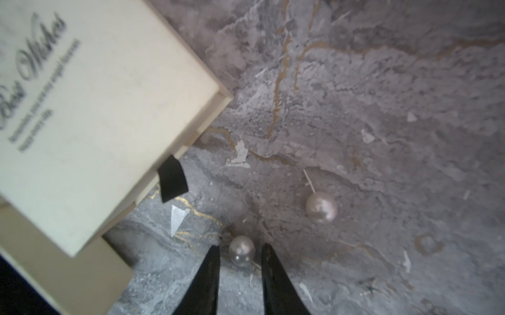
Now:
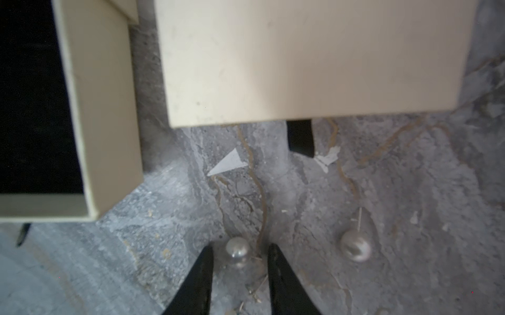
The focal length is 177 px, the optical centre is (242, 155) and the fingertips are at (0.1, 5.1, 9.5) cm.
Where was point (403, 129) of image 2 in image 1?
[279, 80]
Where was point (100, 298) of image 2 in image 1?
out of view
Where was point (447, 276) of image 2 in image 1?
[467, 158]
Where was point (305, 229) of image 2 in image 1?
[273, 221]
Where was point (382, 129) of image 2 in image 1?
[261, 97]
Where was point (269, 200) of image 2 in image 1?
[226, 221]
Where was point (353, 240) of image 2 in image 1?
[313, 206]
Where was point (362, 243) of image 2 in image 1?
[321, 203]
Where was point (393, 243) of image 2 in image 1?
[367, 173]
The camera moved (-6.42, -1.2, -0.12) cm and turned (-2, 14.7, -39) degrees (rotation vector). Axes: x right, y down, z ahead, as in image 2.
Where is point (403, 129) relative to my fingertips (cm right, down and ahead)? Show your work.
In image 1: (279, 80)
Lens distortion: small
Without the rotation = (279, 80) rotated by (2, -14.7, 39) degrees = (276, 101)
Disparity in x = 276 - 403 = -127 px
Pixels from centre = 276 - 242 = 34 px
Depth = (focal length · move right - pixels from centre · move ahead) / disparity = (177 · (-6.42) - 34 · (-0.12)) / (-127) = (-1136.34 - (-4.08)) / (-127) = -1132.26 / (-127) = 8.9 cm
Right of the camera = (x - centre x) · depth / focal length = (403 - 242) · 8.9 / 177 = 8.1 cm
Down from the camera = (y - centre y) · depth / focal length = (129 - 155) · 8.9 / 177 = -1.3 cm
From the fingertips = (right, down, depth) - fingertips = (8.1, -1.3, 8.9) - (0.1, 5.1, 9.5) = (8.0, -6.4, -0.6) cm
Is that point where the fingertips would close? no
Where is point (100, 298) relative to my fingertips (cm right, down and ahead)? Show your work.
In image 1: out of view, so can't triangulate
Depth ≈ 10.3 cm
Right of the camera ≈ -8.3 cm
Down from the camera ≈ 7.8 cm
From the fingertips = (right, down, depth) - fingertips = (-8.3, 7.8, 10.3) - (0.1, 5.1, 9.5) = (-8.4, 2.7, 0.8) cm
Is that point where the fingertips would close? no
